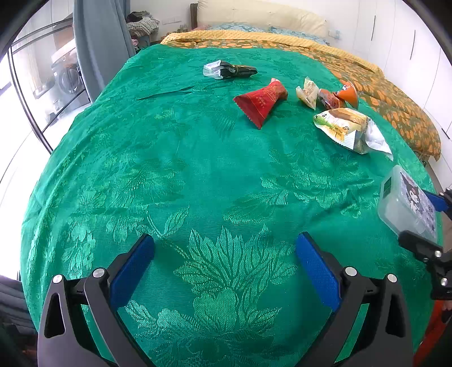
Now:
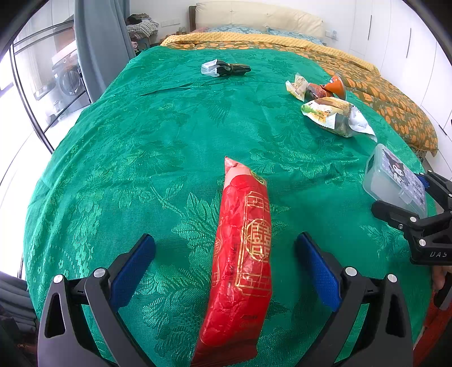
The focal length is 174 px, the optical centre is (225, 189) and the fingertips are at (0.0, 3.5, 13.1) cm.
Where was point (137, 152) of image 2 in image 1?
[131, 172]
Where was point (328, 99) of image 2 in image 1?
[344, 111]
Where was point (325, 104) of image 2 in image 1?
[341, 118]
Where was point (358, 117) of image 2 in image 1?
[375, 132]
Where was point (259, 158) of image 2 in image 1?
[271, 185]
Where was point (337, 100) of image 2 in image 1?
[354, 112]
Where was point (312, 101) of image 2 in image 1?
[326, 112]
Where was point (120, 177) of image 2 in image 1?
[113, 203]
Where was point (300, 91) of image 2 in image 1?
[311, 98]
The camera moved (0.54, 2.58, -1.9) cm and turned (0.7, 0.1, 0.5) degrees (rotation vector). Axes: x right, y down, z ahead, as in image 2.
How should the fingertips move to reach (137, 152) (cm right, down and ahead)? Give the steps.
In image 1: (131, 172)
Lens distortion: too large to triangulate
Depth ~ 16.5 cm
Right of the camera ~ -9.5 cm
Down from the camera ~ -3.9 cm
From the fingertips = (right, down, depth) - fingertips = (-9.5, -3.9, 16.5) - (0.0, 3.5, 13.1) = (-9.5, -7.4, 3.4) cm
Would the fingertips close on that exact spot? no
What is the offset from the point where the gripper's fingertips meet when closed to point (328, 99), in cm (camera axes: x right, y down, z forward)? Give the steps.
In image 1: (344, 111)
Lens distortion: too large to triangulate
Depth ~ 17.2 cm
Right of the camera ~ 13.3 cm
Down from the camera ~ -11.6 cm
From the fingertips = (right, down, depth) - fingertips = (13.3, -11.6, 17.2) - (0.0, 3.5, 13.1) = (13.3, -15.1, 4.1) cm
Would the fingertips close on that exact spot? no
